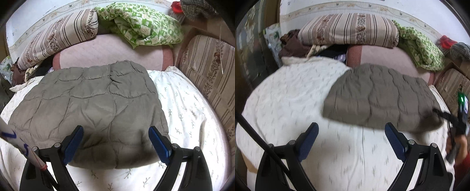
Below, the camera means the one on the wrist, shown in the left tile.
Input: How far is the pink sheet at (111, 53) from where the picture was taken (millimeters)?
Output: 431 millimetres.
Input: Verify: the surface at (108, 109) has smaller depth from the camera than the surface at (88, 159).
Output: Nope.
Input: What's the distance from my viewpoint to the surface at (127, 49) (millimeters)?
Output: 421 millimetres.
